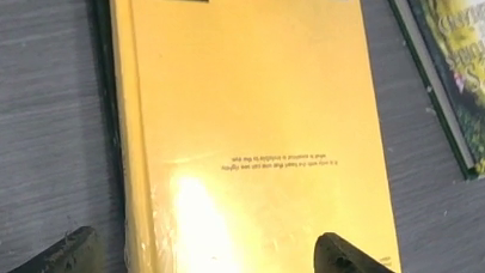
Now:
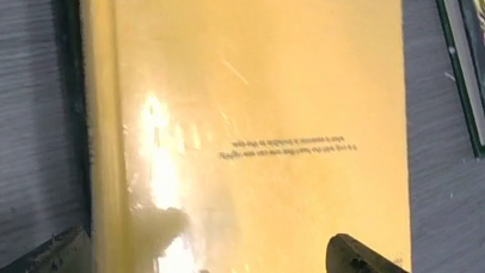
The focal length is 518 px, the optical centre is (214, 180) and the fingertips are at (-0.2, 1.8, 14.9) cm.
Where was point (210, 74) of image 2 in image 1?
[211, 108]
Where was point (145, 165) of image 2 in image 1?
[163, 176]
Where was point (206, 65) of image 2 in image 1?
[207, 101]
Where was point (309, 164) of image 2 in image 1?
[297, 176]
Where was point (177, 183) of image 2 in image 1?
[189, 189]
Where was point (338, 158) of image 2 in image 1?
[321, 171]
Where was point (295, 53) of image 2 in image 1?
[278, 91]
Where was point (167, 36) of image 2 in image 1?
[177, 82]
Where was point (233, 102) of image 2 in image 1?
[230, 128]
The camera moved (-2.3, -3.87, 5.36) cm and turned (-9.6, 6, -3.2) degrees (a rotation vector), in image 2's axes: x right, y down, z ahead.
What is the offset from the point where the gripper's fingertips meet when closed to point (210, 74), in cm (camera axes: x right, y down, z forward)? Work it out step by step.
Same point in image 1: (211, 108)
Lens distortion: small
Corrected for the turn = (211, 108) rotated by (9.6, -6, 3.2) degrees = (162, 14)
Shift in y = 14 − 74 = -60 px
Pixels from centre = 14 − 180 = -166 px
Depth = (focal length × move down − pixels from centre × move ahead) ÷ shift = (518 × (-3.87) − (-166) × 5.36) ÷ (-60) = (-2004.66 − (-889.76)) ÷ (-60) = -1114.9 ÷ (-60) = 18.6 cm
Right of the camera = (x − centre x) × depth ÷ focal length = (210 − 214) × 18.6 ÷ 518 = -0.1 cm
Down from the camera = (y − centre y) × depth ÷ focal length = (74 − 180) × 18.6 ÷ 518 = -3.8 cm
From the fingertips = (right, down, depth) − fingertips = (-0.1, -3.8, 18.6) − (-0.2, 1.8, 14.9) = (0.1, -5.6, 3.7) cm
Would the fingertips close on that exact spot? no
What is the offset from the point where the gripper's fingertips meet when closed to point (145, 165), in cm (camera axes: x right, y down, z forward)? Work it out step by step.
Same point in image 1: (163, 176)
Lens distortion: small
Corrected for the turn = (163, 176) rotated by (9.6, -6, 3.2) degrees = (109, 83)
Shift in y = 83 − 165 = -82 px
Pixels from centre = 83 − 180 = -97 px
Depth = (focal length × move down − pixels from centre × move ahead) ÷ shift = (518 × (-3.87) − (-97) × 5.36) ÷ (-82) = (-2004.66 − (-519.92)) ÷ (-82) = -1484.74 ÷ (-82) = 18.1 cm
Right of the camera = (x − centre x) × depth ÷ focal length = (145 − 214) × 18.1 ÷ 518 = -2.4 cm
Down from the camera = (y − centre y) × depth ÷ focal length = (165 − 180) × 18.1 ÷ 518 = -0.5 cm
From the fingertips = (right, down, depth) − fingertips = (-2.4, -0.5, 18.1) − (-0.2, 1.8, 14.9) = (-2.2, -2.3, 3.2) cm
Would the fingertips close on that exact spot? no
